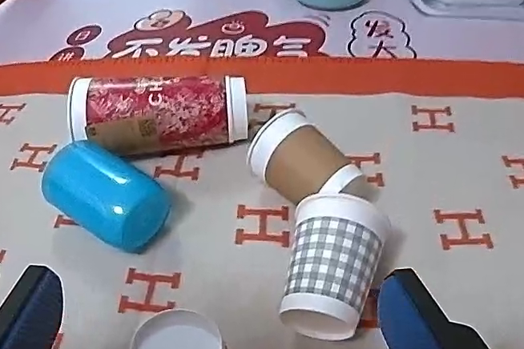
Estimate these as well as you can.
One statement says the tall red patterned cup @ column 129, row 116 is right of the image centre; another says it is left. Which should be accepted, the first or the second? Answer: the second
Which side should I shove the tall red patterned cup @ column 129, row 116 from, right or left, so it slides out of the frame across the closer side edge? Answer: right
